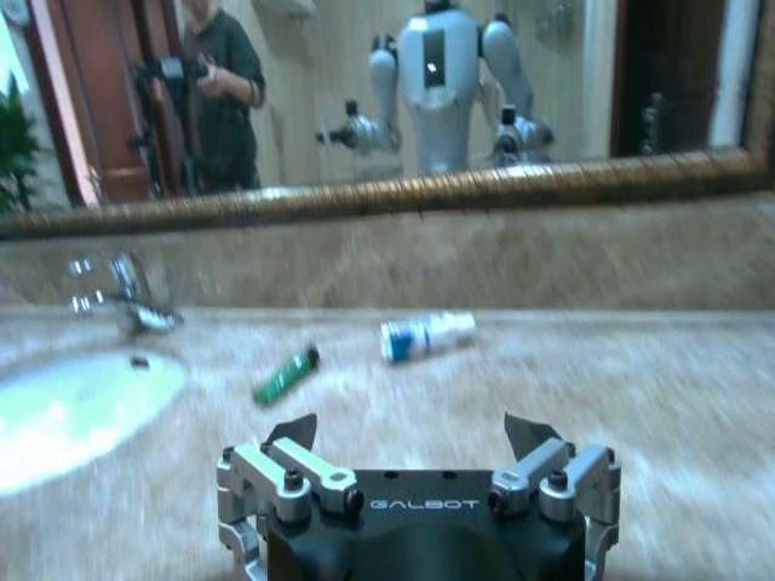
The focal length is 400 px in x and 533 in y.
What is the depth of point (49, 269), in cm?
91.8
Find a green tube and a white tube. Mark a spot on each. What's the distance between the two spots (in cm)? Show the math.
Green tube: pixel (286, 377), depth ≈ 53.6 cm
White tube: pixel (426, 334), depth ≈ 56.2 cm
Difference in the image plane ≈ 19.7 cm
Depth difference = 56.2 - 53.6 = 2.6 cm
Straight-line distance = sqrt(difference in the image plane^2 + depth difference^2) = sqrt(19.7^2 + 2.6^2) = 19.9 cm
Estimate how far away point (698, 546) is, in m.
0.30
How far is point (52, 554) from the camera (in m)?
0.36
